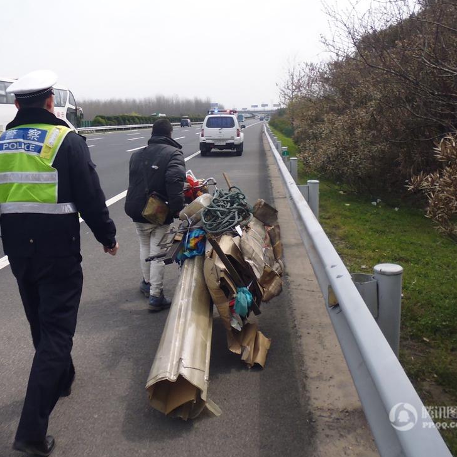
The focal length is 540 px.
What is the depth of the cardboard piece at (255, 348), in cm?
374.6
